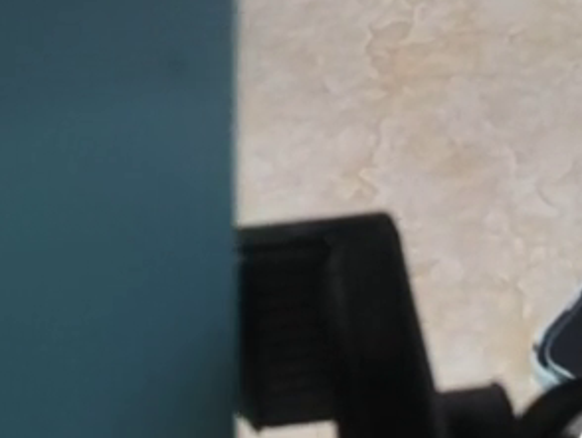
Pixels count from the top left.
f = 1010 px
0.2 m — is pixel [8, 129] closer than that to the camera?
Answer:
yes
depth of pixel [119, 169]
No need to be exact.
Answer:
0.09 m
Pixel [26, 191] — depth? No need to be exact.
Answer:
0.08 m
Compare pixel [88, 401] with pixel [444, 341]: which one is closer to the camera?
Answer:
pixel [88, 401]
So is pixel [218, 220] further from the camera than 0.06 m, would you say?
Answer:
yes
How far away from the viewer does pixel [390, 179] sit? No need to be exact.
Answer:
0.50 m
